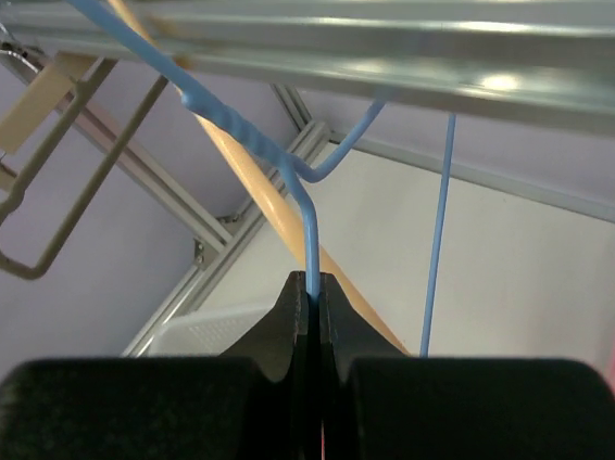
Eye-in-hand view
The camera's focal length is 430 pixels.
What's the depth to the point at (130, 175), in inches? 23.2 in
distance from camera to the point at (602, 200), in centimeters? 56.0 cm
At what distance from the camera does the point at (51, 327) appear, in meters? 0.627 m
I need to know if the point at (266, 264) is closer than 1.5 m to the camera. yep
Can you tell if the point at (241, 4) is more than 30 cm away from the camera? nope
